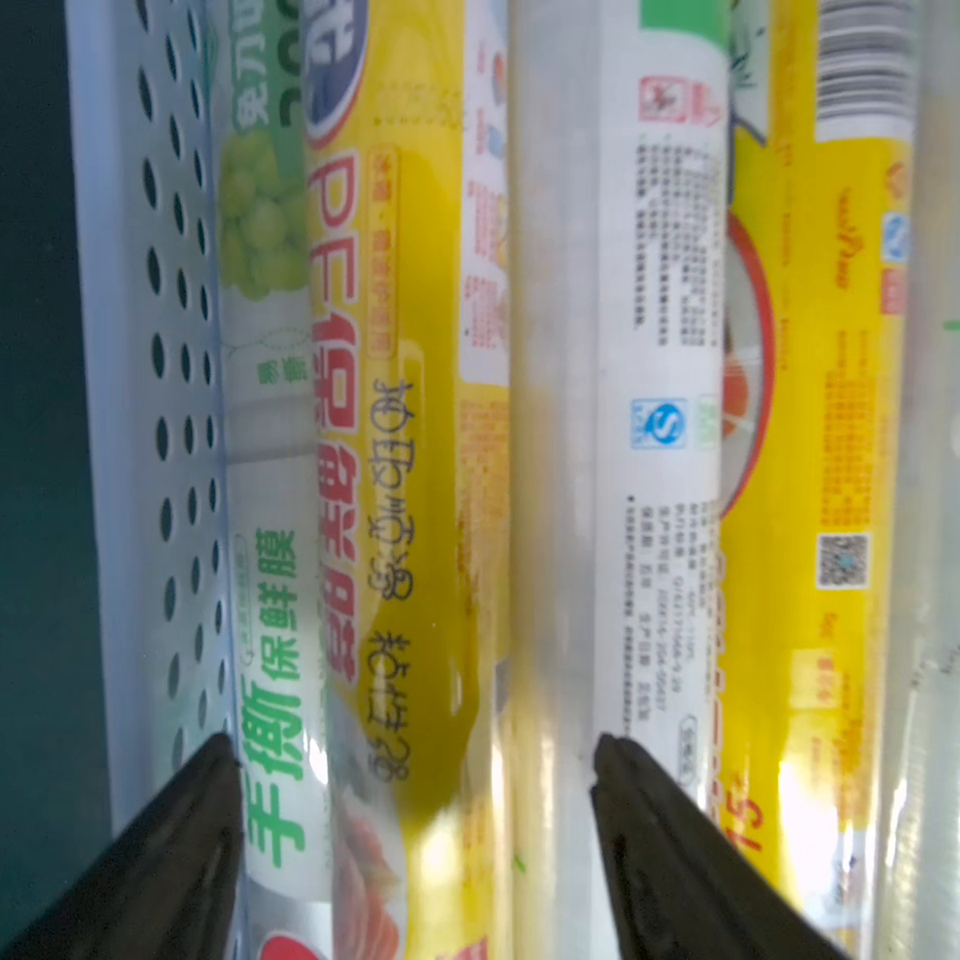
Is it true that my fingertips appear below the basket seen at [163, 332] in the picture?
yes
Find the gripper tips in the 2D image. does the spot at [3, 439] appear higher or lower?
higher
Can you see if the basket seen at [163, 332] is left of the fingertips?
yes
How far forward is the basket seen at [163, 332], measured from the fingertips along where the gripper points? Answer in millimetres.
approx. 43 mm
